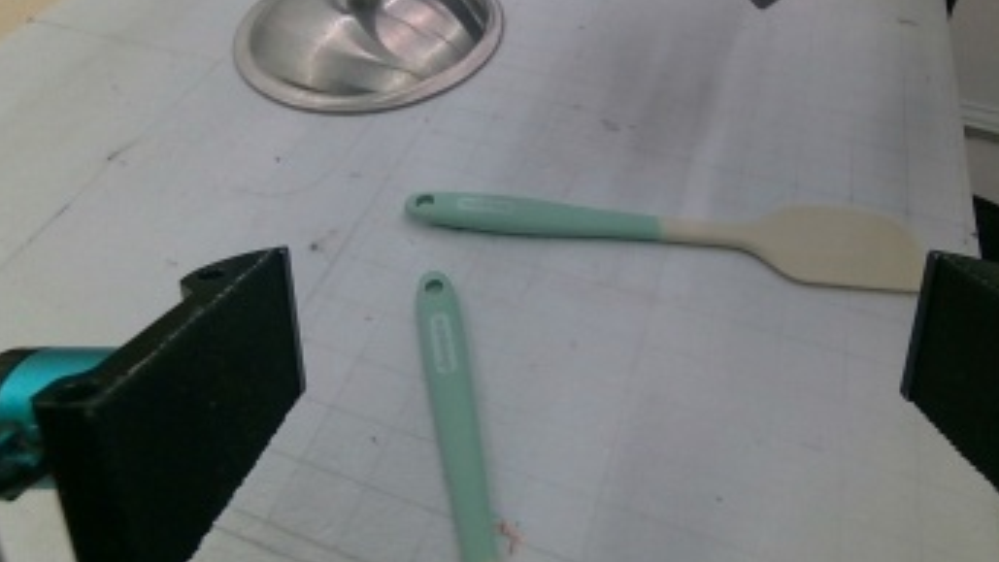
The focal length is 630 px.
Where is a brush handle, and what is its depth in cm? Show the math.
Location: (464, 211)
Endpoints: (406, 205), (658, 228)
Apparent size = √((658 − 406)² + (228 − 205)²) = 253 px
Real size ≈ 10.5 cm
Distance = focal length × real size ÷ apparent size = 630 × 10.5 ÷ 253 = 26.1 cm
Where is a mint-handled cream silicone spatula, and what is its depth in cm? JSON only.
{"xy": [837, 246], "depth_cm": 25.9}
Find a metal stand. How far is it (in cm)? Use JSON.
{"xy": [368, 33], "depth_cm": 34.1}
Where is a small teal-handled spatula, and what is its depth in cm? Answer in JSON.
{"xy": [441, 333], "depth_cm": 22.8}
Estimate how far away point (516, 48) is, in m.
0.343
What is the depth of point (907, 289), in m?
0.245
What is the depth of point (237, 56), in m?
0.334
